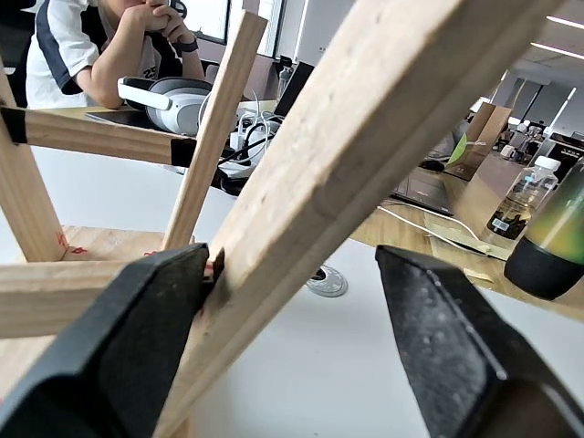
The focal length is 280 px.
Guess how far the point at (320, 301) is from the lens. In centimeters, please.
28.7 centimetres

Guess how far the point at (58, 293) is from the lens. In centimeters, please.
9.3 centimetres

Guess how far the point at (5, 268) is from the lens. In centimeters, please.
9.5 centimetres

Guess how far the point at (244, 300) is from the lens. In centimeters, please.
8.3 centimetres

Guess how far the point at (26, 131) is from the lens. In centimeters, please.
18.6 centimetres

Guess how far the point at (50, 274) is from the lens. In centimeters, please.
9.8 centimetres

